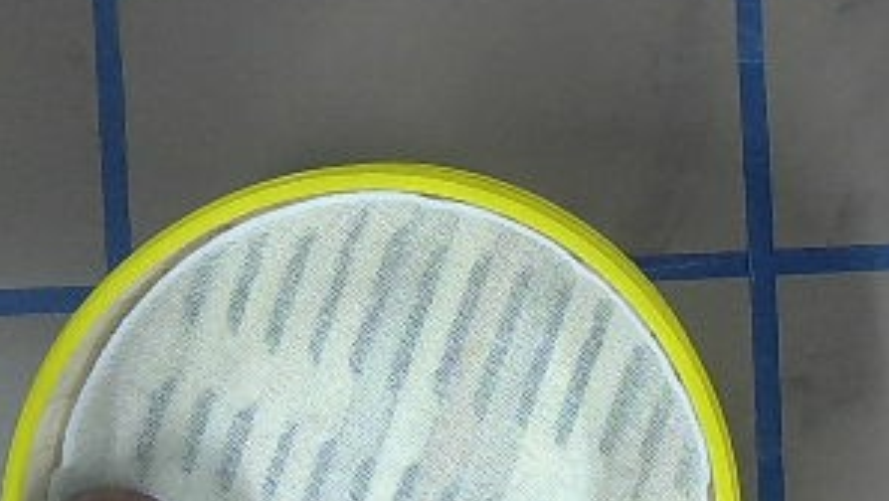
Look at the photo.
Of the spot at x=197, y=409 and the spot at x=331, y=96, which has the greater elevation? The spot at x=197, y=409.
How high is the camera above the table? 0.524 m.
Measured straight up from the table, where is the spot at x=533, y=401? 0.085 m.
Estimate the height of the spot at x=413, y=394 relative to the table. 0.085 m.
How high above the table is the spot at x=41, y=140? 0.000 m.
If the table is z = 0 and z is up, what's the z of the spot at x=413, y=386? 0.085 m.
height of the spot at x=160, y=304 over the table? 0.089 m.
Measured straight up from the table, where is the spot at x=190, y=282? 0.085 m.
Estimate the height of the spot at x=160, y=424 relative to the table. 0.084 m.
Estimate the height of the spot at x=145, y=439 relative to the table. 0.084 m.
